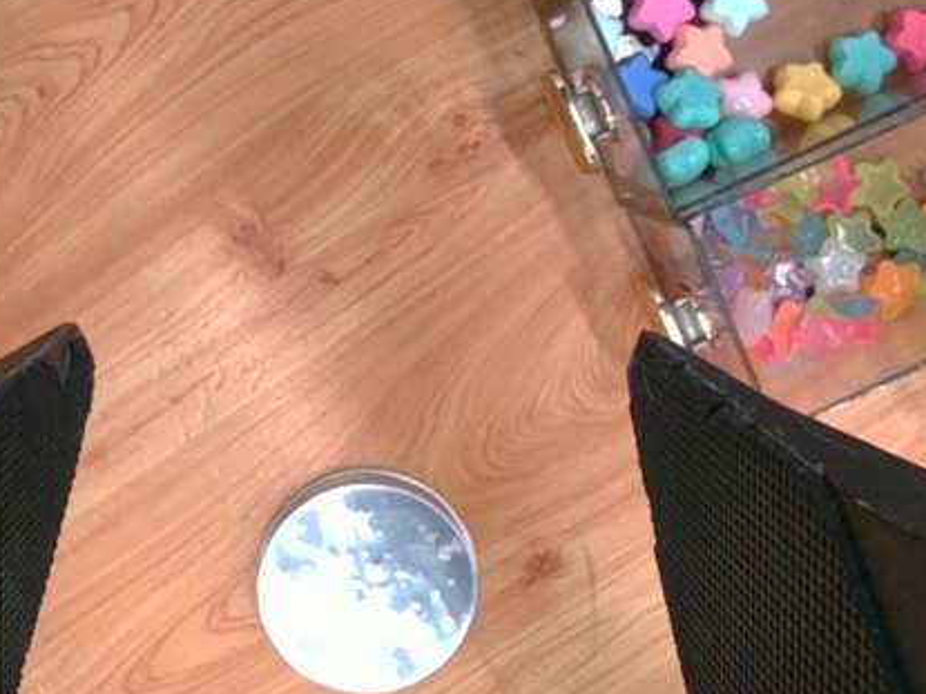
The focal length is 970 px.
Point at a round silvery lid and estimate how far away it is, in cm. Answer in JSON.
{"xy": [371, 570], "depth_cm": 36.9}
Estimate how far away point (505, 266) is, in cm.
37.3
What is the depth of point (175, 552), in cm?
38.0
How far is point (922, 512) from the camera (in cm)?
8.0
